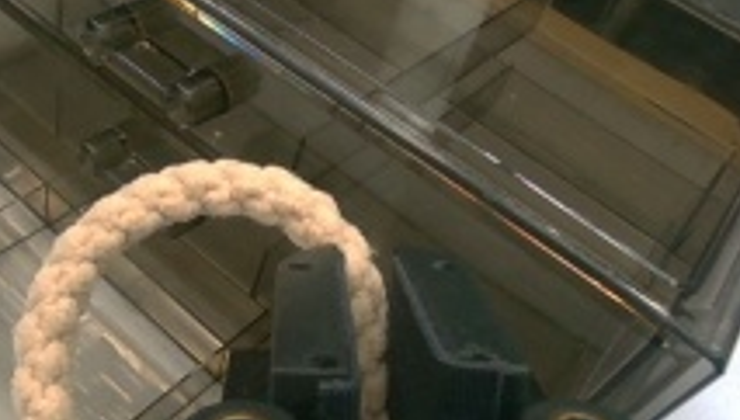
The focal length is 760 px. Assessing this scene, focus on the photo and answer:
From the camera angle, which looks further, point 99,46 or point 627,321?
point 99,46

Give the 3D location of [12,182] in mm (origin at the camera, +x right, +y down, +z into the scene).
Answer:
(-108, -9, 219)

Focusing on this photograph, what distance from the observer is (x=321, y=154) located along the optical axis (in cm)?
14.6

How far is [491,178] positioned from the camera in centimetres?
13.3

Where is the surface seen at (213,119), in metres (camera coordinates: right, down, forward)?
(-0.033, -0.019, 0.158)

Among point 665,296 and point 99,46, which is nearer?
point 665,296

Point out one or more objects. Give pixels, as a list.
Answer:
- ring (116, 275)

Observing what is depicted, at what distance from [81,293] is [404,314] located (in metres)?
0.038

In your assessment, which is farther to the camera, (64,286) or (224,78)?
(224,78)

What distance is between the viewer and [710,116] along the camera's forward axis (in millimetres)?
215

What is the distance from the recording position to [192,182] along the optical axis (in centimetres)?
9.4

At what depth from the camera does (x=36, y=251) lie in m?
0.212

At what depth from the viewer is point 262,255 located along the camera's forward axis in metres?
0.171

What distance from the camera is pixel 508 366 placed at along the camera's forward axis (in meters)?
0.071

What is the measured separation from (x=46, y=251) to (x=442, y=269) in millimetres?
159

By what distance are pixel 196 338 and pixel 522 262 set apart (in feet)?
0.346

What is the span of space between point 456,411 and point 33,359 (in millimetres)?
47

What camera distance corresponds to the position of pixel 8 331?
192mm
